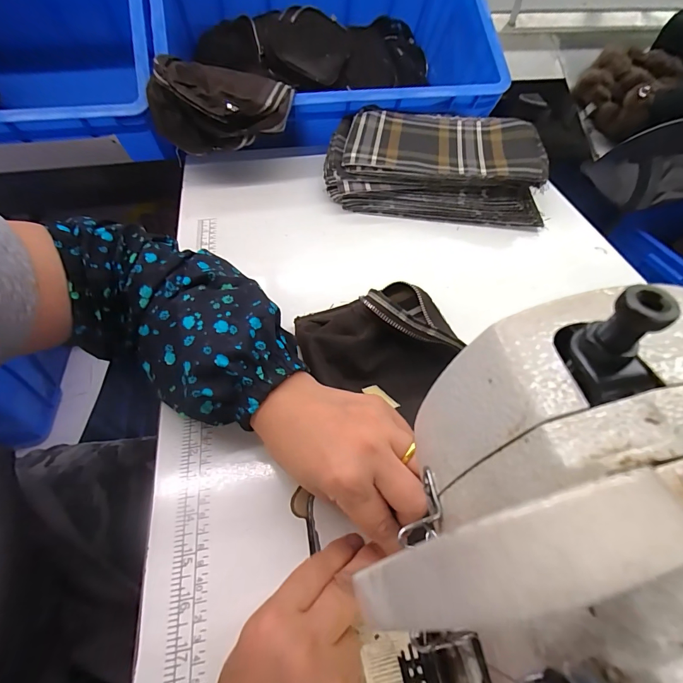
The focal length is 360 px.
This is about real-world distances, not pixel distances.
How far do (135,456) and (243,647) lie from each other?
0.270 m

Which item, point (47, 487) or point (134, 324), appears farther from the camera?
point (47, 487)

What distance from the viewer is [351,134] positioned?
0.497m

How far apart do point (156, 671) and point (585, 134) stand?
3.709ft

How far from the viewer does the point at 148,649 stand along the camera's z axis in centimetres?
21.8

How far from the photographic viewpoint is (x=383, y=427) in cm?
22.5

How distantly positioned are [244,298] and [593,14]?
120.7cm

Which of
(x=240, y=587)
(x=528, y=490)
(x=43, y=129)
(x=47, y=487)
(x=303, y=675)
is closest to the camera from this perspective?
(x=528, y=490)

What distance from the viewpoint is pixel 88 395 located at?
0.692 meters

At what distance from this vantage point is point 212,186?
1.659 ft

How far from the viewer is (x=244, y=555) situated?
25.0 centimetres

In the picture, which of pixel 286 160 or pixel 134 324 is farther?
pixel 286 160

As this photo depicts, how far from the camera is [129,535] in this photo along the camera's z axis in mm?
347

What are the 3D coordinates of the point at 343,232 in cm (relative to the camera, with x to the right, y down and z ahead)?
(0.3, -14.6, 47.8)

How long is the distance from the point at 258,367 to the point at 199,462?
0.099 meters

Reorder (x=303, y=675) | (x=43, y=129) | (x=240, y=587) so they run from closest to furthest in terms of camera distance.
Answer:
(x=303, y=675), (x=240, y=587), (x=43, y=129)

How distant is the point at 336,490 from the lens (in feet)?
0.676

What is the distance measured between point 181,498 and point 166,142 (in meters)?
0.515

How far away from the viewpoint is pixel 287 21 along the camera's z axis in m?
0.614

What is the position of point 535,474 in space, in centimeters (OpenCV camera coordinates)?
(4.3, 2.9, 7.8)

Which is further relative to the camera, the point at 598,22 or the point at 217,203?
the point at 598,22

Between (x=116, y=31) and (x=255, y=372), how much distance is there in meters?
0.758

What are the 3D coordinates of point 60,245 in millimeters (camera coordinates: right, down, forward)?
(-213, -73, 270)
